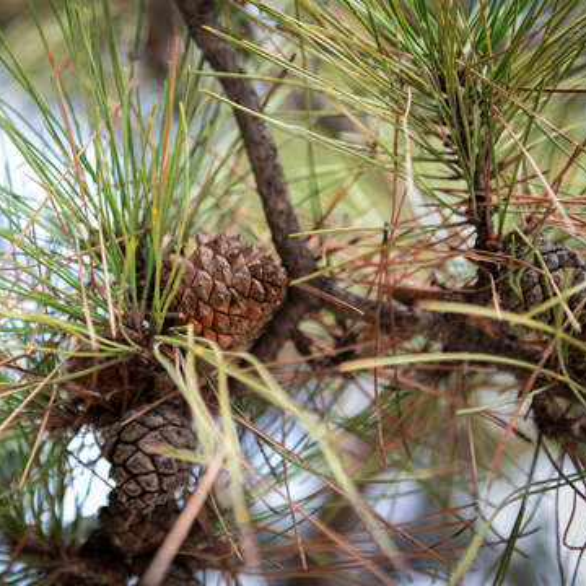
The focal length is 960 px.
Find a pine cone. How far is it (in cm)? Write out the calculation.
Position in the image: (228, 290)
Edge pixels: (194, 331), (262, 249)
Size in the image = sqrt((262 - 194)**2 + (331 - 249)**2) = 107 px
Real size ~ 4.2 cm
Depth = focal length * real size / size in the image = 960 * 4.2 / 107 = 37.7 cm
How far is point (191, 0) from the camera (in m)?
0.396
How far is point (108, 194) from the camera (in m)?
0.374
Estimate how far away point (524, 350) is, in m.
0.420
